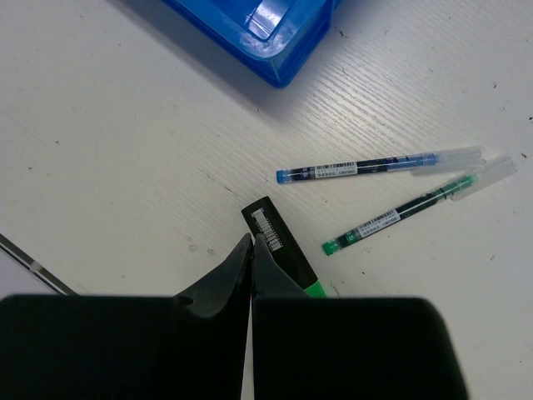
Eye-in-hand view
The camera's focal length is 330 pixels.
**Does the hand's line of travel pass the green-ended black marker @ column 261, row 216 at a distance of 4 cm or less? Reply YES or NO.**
NO

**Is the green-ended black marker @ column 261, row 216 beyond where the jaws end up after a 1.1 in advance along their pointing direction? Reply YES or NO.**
YES

